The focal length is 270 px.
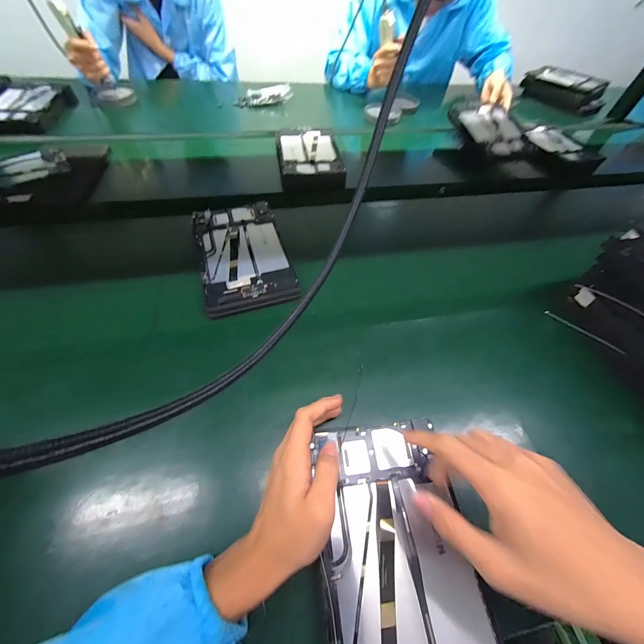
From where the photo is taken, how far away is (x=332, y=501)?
0.243 metres

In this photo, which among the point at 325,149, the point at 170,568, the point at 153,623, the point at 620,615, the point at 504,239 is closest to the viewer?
the point at 620,615

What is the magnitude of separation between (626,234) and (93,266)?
58.19 inches

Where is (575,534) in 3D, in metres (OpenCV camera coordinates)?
(0.171, 0.143, 0.184)

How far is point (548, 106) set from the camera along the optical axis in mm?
1022

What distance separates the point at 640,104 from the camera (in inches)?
50.51

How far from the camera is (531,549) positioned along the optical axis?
18.4cm

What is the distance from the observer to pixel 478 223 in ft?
4.756

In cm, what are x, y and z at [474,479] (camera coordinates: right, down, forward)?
(11.9, 12.3, 21.3)

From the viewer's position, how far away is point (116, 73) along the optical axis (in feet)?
2.989

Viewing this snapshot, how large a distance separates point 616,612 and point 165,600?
301 mm

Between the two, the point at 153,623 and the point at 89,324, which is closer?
the point at 153,623

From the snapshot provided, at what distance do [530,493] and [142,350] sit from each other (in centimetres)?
68.0

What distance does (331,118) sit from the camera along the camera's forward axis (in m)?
1.103

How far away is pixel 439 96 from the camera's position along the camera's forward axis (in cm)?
107.8

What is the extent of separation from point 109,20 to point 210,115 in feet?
1.103

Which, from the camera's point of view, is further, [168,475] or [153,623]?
[168,475]

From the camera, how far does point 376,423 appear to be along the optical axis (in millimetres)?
391

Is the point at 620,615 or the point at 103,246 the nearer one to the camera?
the point at 620,615

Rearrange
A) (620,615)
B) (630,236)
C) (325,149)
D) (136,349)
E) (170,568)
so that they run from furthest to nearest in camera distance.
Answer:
1. (325,149)
2. (136,349)
3. (630,236)
4. (170,568)
5. (620,615)

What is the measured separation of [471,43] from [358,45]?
0.384 meters

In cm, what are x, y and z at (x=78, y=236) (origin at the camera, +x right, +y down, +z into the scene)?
(-90.3, -31.6, 101.5)

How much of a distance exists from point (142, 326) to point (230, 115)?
0.941m
